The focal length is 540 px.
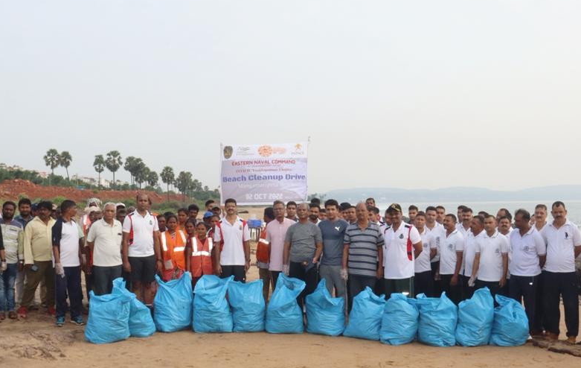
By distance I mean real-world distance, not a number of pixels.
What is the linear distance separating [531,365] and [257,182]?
5.99 meters

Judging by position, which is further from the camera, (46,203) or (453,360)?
(46,203)

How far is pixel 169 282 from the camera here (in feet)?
22.5

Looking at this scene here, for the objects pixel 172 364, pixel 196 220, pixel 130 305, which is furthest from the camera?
pixel 196 220

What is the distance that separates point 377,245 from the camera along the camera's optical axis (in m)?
6.89

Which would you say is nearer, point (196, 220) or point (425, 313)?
point (425, 313)

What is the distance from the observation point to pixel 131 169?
57346 mm

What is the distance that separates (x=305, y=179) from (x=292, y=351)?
4.70 meters

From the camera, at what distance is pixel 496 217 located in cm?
726

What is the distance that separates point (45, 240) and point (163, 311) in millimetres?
1912

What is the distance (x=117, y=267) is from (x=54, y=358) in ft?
5.30

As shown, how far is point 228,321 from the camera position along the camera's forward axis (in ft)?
21.8

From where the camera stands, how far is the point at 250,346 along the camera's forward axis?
6.09 metres

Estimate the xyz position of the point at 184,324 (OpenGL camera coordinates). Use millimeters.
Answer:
(-1328, -1763, -6760)

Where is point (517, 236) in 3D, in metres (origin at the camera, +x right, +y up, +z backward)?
(2.78, -0.65, -6.67)

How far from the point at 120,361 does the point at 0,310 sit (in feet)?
9.17

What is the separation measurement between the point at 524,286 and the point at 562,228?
0.83m

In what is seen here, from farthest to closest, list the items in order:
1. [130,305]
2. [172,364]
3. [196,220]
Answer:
[196,220]
[130,305]
[172,364]

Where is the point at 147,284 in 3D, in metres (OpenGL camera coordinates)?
(-1.91, -1.34, -7.18)

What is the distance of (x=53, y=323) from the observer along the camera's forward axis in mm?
7004

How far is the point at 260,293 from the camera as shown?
6775mm

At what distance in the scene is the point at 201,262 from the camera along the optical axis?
23.8 ft
